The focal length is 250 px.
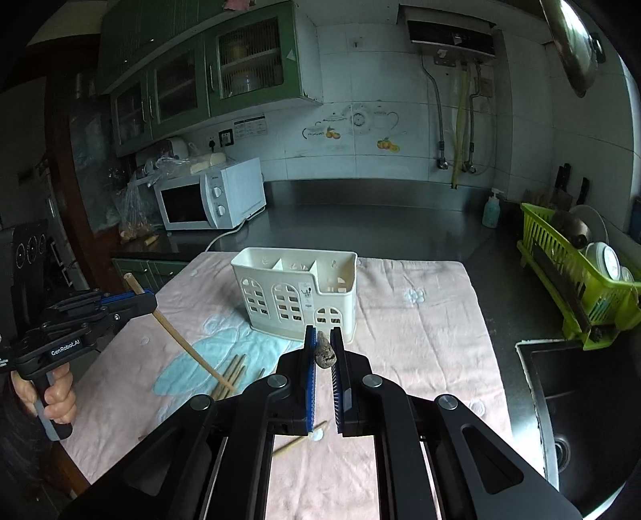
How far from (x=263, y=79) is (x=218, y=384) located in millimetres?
1008

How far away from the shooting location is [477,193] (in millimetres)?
917

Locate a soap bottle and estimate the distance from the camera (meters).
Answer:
(491, 210), 0.786 meters

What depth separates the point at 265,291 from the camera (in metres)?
0.38

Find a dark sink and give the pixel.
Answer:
(580, 419)

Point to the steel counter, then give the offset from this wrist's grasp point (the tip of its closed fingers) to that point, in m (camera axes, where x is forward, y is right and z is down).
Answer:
(360, 223), offset (0.758, 0.151, -0.216)

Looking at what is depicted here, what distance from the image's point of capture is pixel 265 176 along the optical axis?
1.15 m

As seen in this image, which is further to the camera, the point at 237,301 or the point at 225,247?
the point at 225,247

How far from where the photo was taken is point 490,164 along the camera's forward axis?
2.720 feet

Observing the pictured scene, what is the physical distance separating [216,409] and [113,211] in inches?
63.01

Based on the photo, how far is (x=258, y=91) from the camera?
65.4 cm

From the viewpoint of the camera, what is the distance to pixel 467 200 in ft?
3.11

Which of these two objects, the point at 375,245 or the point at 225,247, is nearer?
the point at 375,245

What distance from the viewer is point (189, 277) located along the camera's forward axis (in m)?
0.63

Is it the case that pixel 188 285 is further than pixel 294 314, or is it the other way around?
pixel 188 285

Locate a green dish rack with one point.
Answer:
[577,272]

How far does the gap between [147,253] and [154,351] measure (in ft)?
2.32

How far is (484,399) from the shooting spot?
0.27 metres

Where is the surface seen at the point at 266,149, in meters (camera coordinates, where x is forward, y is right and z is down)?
(1.073, -0.256, -0.598)

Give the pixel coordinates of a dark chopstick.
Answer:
(323,352)

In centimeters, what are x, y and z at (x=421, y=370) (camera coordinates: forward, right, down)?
(33.8, 15.8, 15.2)

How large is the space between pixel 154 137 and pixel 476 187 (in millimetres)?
1486

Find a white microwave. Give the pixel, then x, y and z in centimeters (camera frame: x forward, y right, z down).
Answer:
[212, 196], at (85.8, -41.4, -29.4)
